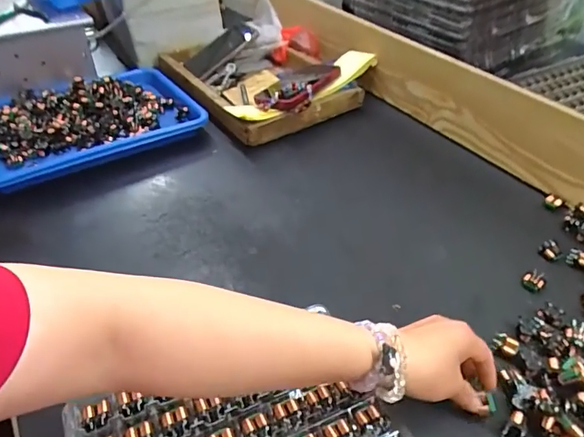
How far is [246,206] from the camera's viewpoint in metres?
0.590

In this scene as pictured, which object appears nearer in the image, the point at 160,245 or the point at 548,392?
the point at 548,392

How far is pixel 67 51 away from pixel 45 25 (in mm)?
48

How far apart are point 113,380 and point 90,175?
439 millimetres

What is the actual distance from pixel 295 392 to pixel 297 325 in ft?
0.331

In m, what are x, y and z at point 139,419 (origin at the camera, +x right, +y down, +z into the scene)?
(-0.120, 0.158, 0.351)

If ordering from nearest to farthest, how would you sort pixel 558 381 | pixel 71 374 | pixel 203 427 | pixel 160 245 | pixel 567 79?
pixel 71 374, pixel 203 427, pixel 558 381, pixel 160 245, pixel 567 79

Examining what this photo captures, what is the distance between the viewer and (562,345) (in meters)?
0.426

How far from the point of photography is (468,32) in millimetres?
824

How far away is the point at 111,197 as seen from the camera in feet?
2.016

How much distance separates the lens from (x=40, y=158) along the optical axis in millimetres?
656

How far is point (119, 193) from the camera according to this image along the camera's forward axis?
2.031ft

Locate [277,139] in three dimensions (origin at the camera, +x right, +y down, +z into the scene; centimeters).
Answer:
(-2.3, -12.6, 72.0)

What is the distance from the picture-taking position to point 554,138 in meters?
0.631

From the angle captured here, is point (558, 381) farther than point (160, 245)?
No

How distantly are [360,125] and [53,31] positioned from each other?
534mm

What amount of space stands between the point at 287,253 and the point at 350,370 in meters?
0.247

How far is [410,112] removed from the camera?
2.548 feet

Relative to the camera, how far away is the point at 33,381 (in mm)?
236

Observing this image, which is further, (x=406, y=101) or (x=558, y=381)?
(x=406, y=101)

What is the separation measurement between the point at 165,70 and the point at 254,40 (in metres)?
0.187

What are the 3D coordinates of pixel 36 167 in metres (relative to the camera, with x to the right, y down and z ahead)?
(-0.352, -0.071, 0.618)

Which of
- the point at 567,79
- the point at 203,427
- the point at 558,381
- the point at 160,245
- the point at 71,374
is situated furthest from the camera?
the point at 567,79
